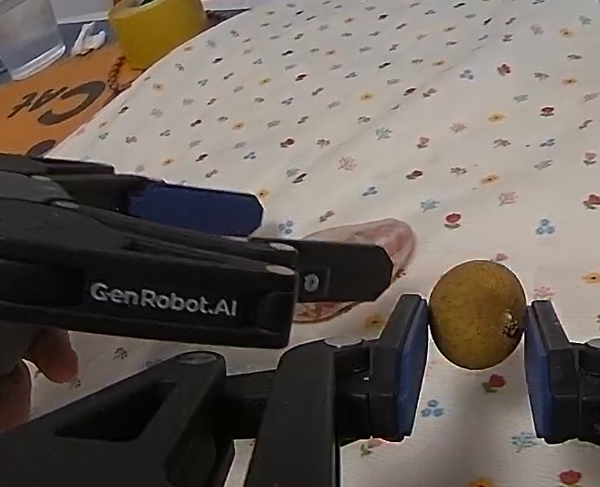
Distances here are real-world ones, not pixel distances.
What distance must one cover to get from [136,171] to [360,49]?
0.164 metres

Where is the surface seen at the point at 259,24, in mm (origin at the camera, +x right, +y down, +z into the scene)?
(-36, -170, 514)

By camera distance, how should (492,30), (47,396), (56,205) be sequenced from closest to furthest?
1. (56,205)
2. (47,396)
3. (492,30)

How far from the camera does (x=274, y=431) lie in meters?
0.077

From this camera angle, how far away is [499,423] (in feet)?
0.638

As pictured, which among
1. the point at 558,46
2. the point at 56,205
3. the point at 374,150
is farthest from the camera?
the point at 558,46

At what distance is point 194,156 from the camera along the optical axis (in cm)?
38.8

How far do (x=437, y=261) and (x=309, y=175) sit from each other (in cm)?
9.0

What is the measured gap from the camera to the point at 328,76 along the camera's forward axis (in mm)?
409

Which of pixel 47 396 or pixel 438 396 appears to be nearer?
pixel 438 396

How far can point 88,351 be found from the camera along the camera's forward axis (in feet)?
0.951

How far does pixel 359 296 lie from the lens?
20.1cm

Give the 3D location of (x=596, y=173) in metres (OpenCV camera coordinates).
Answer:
(0.119, -0.027, 0.251)

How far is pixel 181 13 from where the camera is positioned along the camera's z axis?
0.521 meters

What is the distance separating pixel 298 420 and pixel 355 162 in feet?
0.811

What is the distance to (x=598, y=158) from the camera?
0.256 meters

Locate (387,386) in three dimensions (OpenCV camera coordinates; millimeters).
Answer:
(12, 21, 97)

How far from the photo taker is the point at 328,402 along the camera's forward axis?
3.25 inches

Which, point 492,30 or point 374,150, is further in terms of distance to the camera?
point 492,30

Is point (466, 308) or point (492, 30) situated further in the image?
point (492, 30)

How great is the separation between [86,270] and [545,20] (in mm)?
310

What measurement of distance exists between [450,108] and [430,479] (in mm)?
198
